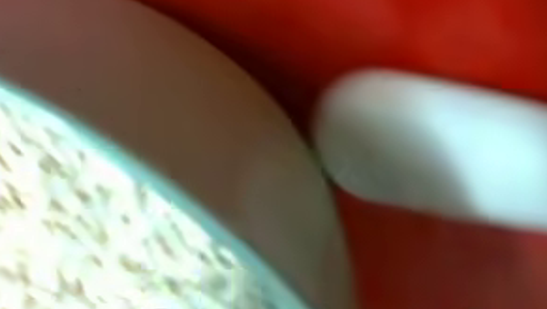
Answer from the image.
The spot at 500,130 appears at a camera distance of 9.0 cm.
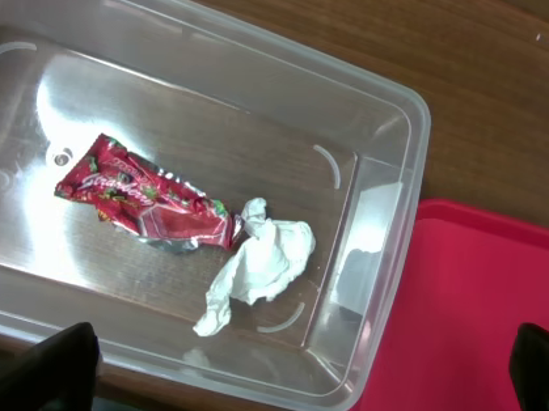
The white tissue located at 258,263 appears at a camera distance of 28.2 cm.
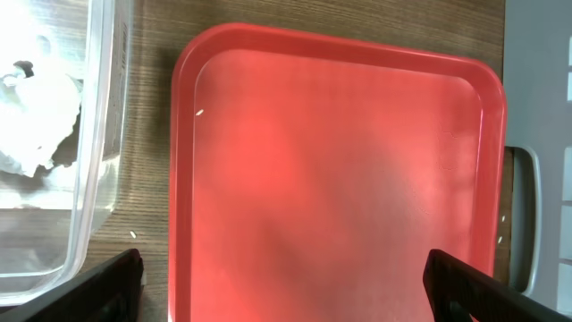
The spot at 370,261 appears at a camera distance of 26.1 cm.
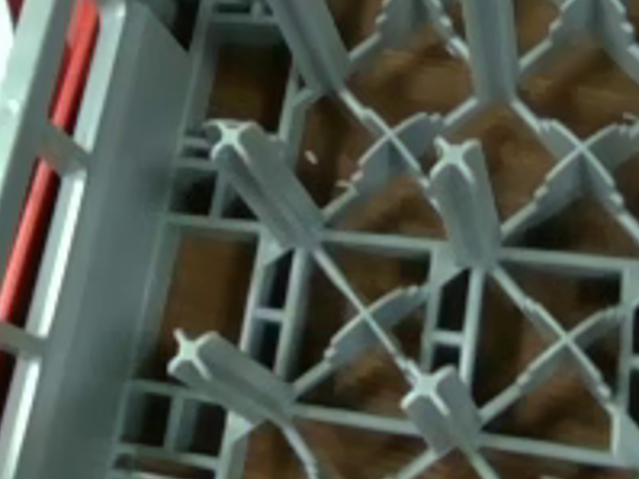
The spot at 457,358 appears at a camera distance of 30.0 cm.
